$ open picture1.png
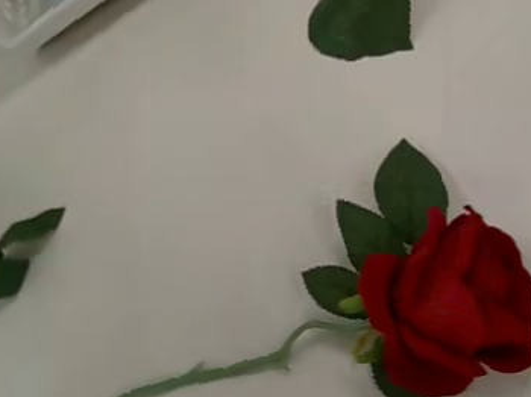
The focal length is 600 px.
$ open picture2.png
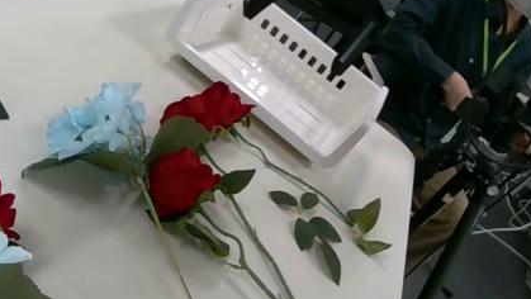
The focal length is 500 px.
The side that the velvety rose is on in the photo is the left.
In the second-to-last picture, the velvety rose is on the right.
